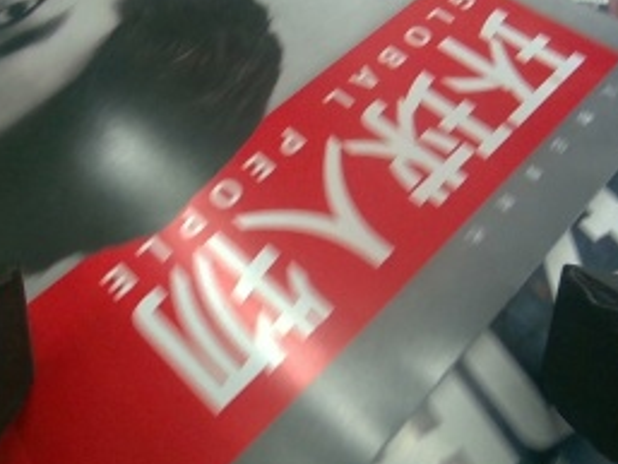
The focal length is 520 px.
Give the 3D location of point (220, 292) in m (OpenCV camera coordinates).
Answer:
(-0.016, 0.010, 0.089)

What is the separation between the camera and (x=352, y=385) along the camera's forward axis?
0.276 feet

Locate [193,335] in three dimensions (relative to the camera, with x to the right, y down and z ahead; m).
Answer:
(-0.019, 0.017, 0.085)

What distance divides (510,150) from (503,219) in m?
0.020

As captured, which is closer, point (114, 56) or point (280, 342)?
point (280, 342)

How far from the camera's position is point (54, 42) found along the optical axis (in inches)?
4.89

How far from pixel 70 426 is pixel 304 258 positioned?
48 mm

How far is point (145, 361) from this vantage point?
0.271ft

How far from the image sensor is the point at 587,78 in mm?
138

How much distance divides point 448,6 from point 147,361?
0.122 meters

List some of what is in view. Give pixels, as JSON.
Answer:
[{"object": "red title band", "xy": [296, 287]}]

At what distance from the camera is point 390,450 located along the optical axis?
91 millimetres

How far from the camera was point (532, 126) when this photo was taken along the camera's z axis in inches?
5.06

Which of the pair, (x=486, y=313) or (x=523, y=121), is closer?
(x=486, y=313)

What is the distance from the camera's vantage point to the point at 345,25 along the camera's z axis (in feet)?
0.463

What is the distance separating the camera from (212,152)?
4.09 inches

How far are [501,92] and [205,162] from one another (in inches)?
2.95
